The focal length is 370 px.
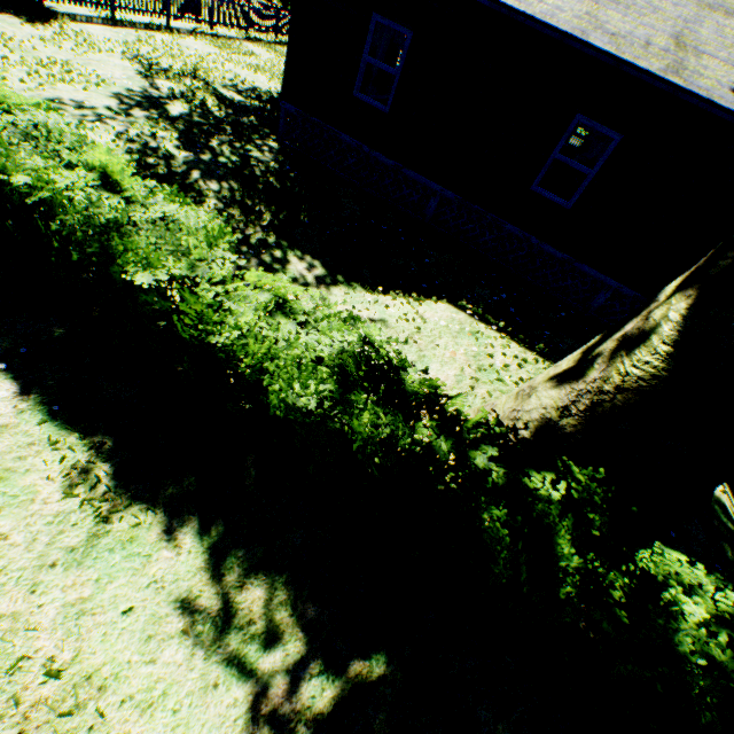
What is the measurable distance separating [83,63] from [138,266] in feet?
37.9

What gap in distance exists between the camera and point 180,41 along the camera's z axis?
14531 millimetres

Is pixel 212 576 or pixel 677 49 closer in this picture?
pixel 212 576

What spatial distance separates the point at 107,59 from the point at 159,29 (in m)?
5.82

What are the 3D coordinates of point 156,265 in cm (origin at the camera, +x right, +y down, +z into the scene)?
(-195, -94, 340)

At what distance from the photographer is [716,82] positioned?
6.21 meters

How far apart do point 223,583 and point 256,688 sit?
0.84 metres

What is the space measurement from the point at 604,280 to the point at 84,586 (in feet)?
35.7

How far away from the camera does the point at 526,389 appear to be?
443 cm

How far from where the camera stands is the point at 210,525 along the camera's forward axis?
3648 mm

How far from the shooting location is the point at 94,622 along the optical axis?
282 cm

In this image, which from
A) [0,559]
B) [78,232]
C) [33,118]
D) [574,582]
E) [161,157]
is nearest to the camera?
[574,582]

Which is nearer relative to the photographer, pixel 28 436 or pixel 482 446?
pixel 482 446

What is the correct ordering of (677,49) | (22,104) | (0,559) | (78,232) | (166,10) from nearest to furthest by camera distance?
(0,559) < (78,232) < (22,104) < (677,49) < (166,10)

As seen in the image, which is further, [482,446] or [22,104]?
[22,104]

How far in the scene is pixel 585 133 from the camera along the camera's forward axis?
39.8 meters

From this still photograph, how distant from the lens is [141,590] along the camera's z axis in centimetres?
310

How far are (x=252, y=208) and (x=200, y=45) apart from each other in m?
12.9

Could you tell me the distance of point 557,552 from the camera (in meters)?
2.71

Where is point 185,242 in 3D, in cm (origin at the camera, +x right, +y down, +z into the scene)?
(-169, -115, 341)

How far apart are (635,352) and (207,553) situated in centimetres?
445

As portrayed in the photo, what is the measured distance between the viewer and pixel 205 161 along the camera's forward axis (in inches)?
340

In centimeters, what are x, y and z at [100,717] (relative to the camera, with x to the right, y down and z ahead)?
(-182, 240, 251)
